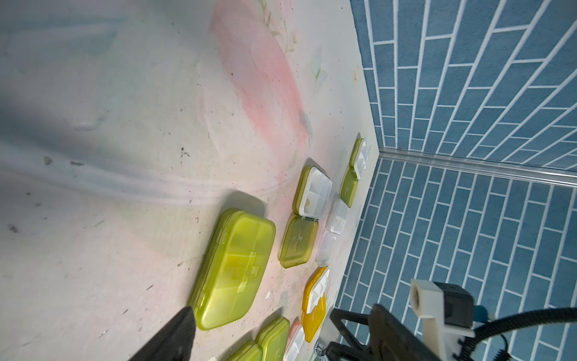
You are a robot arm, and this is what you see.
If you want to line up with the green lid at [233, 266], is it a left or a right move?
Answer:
left
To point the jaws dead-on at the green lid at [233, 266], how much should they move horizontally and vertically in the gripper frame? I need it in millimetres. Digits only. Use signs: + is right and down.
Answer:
(-43, 46)
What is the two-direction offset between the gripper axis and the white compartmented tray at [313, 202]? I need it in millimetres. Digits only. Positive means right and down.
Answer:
(46, 56)
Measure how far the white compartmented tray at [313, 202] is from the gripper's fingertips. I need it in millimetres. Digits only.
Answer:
208
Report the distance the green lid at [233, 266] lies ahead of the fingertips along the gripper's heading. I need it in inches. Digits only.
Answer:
2.8
